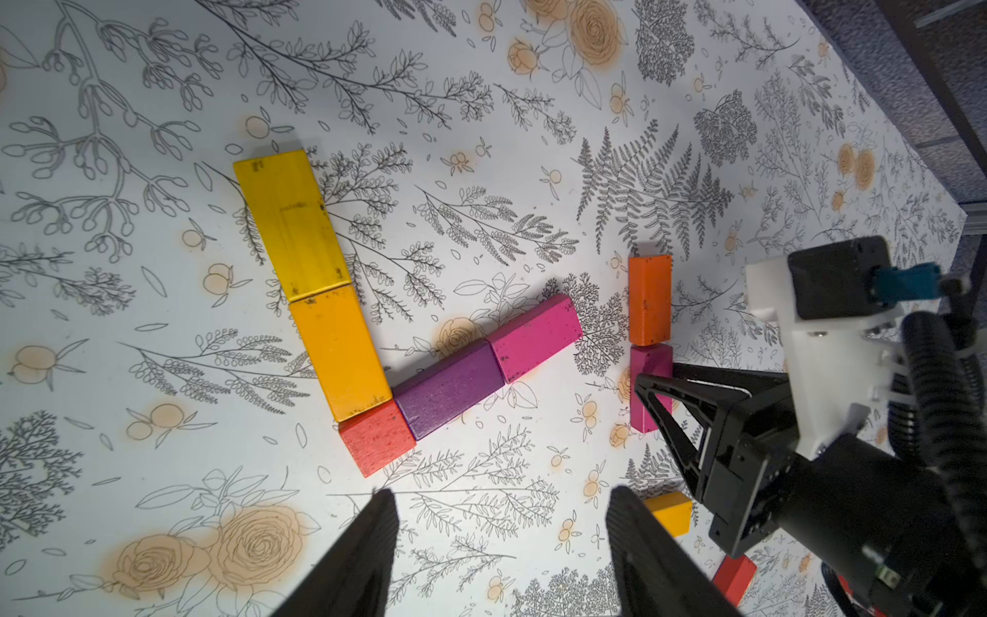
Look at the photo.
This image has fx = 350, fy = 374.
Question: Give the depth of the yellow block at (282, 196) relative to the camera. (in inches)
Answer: 6.1 inches

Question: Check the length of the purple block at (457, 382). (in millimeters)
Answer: 59 millimeters

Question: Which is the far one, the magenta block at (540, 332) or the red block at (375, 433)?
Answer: The magenta block

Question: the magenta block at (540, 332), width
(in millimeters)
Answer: 31 millimeters

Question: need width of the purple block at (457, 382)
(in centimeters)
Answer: 3.1 centimeters

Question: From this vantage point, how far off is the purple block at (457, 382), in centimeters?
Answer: 19.8 centimeters

